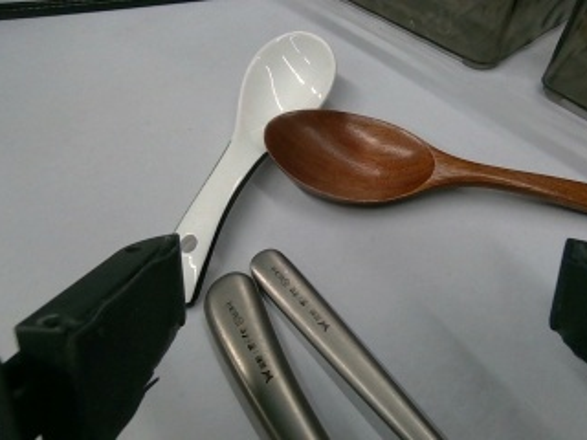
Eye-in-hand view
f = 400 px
### Q: distance between the brown wooden spoon at pixel [351, 156] and the white spoon at pixel [277, 83], in centimeters? Format: JSON
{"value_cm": 5.4}

### Which is the more distant of the white spoon at pixel [277, 83] and the brown wooden spoon at pixel [351, 156]? Format: JSON
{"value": "white spoon"}

### What depth would a depth sensor at the camera report for the spot at [6, 101], in centimeters? Format: JSON
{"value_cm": 22.2}

### how far away is the spot at [408, 184] from the camera in this shot
Give it in centimeters. Format: JSON
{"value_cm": 14.2}

### What depth would a depth sensor at the camera report for the spot at [299, 98], in centimeters? Format: JSON
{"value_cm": 17.1}

### Estimate, in the real 3D scene, the distance from the spot at [336, 310] to the spot at [61, 112]. Give it in centimeters. Format: JSON
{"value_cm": 17.6}

### is the spot at [336, 310] nearer to camera compared to the spot at [498, 33]
Format: JSON
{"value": true}

### I'm trying to figure out if the spot at [61, 112] or the spot at [507, 213] is closer to the camera. Which? Format: JSON
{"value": "spot at [507, 213]"}

